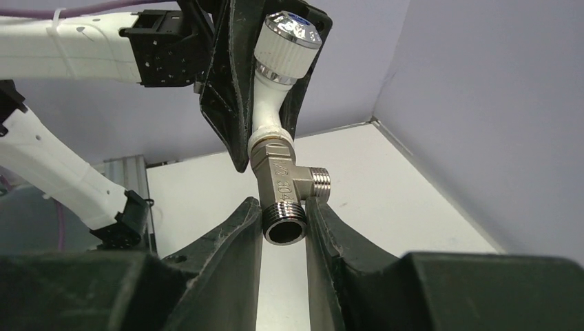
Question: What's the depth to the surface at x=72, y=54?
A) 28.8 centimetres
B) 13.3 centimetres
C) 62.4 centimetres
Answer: A)

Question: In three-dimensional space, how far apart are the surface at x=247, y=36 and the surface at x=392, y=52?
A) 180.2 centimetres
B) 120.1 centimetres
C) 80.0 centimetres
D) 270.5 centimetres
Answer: C)

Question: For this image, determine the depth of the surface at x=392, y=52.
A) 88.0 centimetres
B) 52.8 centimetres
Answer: A)

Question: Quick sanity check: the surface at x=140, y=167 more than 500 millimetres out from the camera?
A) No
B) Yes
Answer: B)

